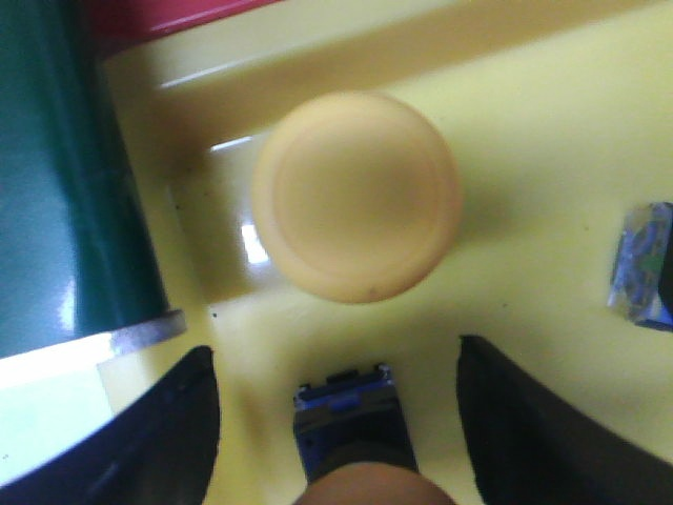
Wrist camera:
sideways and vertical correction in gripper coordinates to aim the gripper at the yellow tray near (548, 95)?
Aligning the claw with the yellow tray near (548, 95) in gripper coordinates takes 6.7 cm to the right and 5.5 cm up.
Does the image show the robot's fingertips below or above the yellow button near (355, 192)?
The robot's fingertips appear below the yellow button near (355, 192) in the image.
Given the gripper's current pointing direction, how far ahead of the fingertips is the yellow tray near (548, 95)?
Projected onto the approach axis, the distance from the fingertips to the yellow tray near (548, 95) comes to 7.9 cm.
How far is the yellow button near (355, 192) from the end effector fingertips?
The Euclidean distance from the gripper fingertips to the yellow button near (355, 192) is 4.8 cm.
